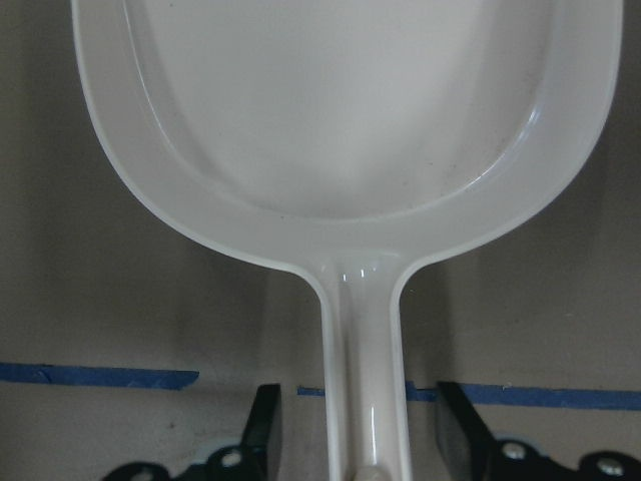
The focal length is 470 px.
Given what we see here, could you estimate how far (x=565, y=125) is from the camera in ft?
0.637

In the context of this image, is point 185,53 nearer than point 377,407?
No

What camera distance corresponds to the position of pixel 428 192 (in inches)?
8.72

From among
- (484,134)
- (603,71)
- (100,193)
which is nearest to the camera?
(603,71)

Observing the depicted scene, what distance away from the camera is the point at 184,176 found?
21.1 cm

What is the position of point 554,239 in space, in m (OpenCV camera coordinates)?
(0.116, 0.000, 0.234)

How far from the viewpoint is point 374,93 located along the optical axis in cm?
22.3

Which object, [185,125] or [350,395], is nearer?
[350,395]

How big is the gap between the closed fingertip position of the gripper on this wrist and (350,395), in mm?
7

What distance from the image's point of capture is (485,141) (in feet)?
0.718

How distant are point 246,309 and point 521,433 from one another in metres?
0.154

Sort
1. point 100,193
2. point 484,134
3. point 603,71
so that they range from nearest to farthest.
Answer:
point 603,71 → point 484,134 → point 100,193

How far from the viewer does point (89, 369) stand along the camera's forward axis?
0.243 meters

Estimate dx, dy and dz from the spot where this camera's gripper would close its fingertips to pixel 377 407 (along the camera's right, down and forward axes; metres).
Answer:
(0.008, 0.002, 0.006)

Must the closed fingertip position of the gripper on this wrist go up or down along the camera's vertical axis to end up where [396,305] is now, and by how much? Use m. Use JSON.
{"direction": "up", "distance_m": 0.033}

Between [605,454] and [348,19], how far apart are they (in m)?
0.201

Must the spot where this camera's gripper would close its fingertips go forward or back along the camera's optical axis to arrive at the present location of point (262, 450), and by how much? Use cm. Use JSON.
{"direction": "back", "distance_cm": 4.5}

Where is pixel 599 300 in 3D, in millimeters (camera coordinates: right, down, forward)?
(140, 30, 234)

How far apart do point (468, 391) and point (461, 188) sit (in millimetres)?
103

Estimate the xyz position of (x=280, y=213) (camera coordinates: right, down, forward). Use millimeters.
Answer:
(-20, -13, 221)

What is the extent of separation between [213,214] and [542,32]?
16.9cm

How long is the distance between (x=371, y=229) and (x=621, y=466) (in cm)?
12.8

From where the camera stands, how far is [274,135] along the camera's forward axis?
0.224 metres

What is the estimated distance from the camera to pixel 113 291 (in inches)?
9.50

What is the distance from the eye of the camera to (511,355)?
0.237 m

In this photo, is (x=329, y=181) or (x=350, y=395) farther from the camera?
(x=329, y=181)

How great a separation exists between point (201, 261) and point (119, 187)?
5.7cm
